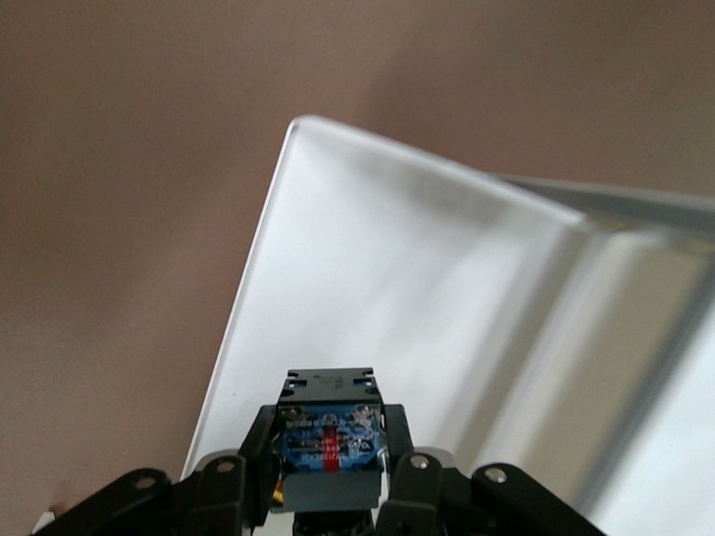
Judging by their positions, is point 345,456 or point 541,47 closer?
point 345,456

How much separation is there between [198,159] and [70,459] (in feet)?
1.09

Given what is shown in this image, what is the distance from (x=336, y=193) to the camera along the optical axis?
28.6 centimetres

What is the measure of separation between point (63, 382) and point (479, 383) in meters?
0.39

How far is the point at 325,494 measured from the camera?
142 millimetres

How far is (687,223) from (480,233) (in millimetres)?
120

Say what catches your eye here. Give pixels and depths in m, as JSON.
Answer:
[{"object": "tray floor", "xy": [426, 279], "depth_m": 0.295}]

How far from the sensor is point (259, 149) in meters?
0.38

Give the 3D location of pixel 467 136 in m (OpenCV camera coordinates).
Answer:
(0.101, -0.126, 0.407)

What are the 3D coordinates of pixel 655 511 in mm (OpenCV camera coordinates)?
(190, 156, 275)

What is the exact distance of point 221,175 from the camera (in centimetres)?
38.1

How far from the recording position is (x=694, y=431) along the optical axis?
0.25 m

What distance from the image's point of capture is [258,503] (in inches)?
4.78

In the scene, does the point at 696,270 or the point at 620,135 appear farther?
the point at 620,135

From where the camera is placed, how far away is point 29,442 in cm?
42.3

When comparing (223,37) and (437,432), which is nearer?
(437,432)

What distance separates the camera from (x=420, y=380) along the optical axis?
314 mm

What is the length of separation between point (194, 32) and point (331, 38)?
110mm
